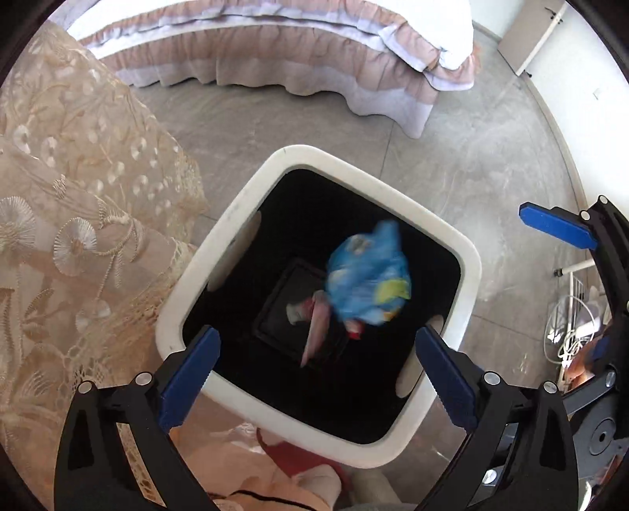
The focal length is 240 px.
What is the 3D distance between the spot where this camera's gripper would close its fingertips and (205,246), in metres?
0.094

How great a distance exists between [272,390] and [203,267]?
0.113 meters

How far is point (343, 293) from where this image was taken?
0.195m

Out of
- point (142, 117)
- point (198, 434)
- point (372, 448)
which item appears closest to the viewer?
point (372, 448)

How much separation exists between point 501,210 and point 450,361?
0.709m

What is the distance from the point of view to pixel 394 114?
508 millimetres

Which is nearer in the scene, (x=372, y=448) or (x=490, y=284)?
(x=372, y=448)

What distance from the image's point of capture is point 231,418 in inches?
14.14

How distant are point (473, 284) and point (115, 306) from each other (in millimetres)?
246

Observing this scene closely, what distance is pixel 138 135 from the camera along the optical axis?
0.560 ft

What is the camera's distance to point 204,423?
13.60 inches

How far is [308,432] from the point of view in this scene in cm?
13.3

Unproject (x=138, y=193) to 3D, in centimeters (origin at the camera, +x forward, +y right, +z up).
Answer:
(20.4, -19.3, 7.6)

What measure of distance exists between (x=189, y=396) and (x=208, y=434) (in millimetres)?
413

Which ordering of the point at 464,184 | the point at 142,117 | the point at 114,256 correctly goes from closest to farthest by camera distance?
the point at 114,256 < the point at 142,117 < the point at 464,184

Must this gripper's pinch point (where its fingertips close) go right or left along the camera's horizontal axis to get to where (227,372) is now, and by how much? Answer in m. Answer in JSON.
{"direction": "left", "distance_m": 0.064}

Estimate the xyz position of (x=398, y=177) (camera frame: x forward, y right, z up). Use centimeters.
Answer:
(52.8, 19.7, 20.4)

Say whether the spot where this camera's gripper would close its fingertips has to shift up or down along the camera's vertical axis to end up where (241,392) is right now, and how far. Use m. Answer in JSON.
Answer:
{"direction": "down", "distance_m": 0.050}

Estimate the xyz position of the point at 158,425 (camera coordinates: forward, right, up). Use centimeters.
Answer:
(4.4, -4.2, -4.4)

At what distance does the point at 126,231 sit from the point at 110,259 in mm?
17

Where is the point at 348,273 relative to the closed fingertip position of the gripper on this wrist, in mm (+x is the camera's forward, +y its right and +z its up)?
(65, 26, 27)

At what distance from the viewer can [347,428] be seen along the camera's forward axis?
161 mm

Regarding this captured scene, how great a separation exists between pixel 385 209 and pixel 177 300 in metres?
0.170

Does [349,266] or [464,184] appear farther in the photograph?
[464,184]

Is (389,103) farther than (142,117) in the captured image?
Yes

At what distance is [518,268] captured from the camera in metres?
0.511

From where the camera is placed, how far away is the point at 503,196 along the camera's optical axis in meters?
0.563
